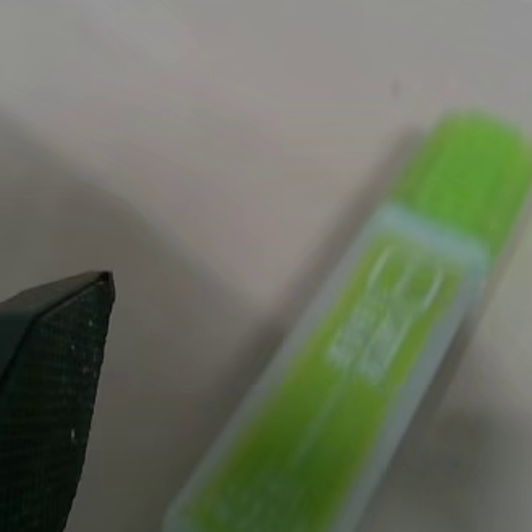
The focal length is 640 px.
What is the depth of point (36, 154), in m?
0.170
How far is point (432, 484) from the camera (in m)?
0.114
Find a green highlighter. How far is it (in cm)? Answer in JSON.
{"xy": [259, 526], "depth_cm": 10.0}
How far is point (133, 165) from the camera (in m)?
0.170
